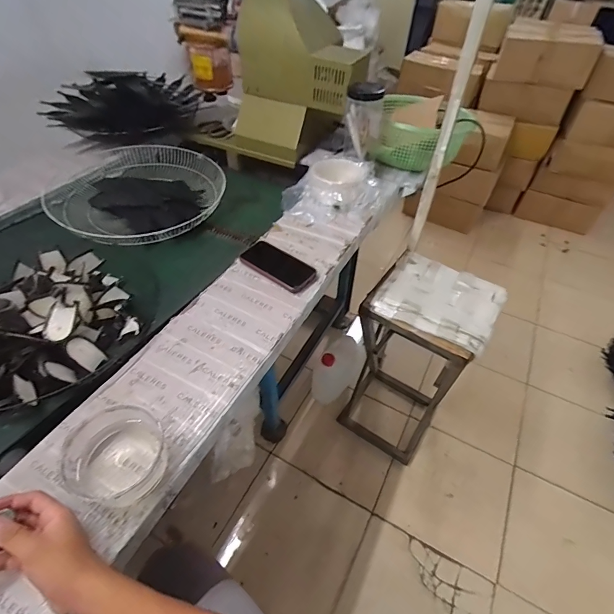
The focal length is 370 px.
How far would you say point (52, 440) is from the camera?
0.52m

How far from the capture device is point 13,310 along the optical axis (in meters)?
0.64

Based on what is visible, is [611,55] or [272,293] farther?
[611,55]

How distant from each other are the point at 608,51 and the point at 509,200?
0.81 m

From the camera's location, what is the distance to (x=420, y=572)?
3.621 ft

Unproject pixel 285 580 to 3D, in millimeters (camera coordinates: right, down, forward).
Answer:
(-63, 804, 1088)

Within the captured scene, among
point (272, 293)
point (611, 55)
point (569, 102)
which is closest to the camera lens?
point (272, 293)

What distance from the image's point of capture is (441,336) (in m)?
0.89

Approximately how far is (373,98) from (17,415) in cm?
97.2

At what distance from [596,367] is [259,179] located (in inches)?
65.18

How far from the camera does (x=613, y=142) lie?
77.32 inches

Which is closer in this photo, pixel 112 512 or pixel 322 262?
pixel 112 512

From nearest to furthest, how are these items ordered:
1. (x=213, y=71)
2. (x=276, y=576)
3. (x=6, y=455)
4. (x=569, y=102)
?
(x=6, y=455)
(x=276, y=576)
(x=213, y=71)
(x=569, y=102)

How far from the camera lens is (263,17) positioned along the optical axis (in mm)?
1011

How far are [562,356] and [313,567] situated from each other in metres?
1.32

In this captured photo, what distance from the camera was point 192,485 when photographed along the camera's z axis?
1.22 m

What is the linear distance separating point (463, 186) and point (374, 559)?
182.0 cm

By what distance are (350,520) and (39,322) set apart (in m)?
1.05

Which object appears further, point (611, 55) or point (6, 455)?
point (611, 55)

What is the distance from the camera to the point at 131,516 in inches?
18.22

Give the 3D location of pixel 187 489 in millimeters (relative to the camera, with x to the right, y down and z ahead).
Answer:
(-392, 597, 1214)

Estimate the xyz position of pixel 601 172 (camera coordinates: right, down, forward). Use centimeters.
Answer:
(164.7, -74.9, 207.1)

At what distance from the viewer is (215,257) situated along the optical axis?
99.5 centimetres
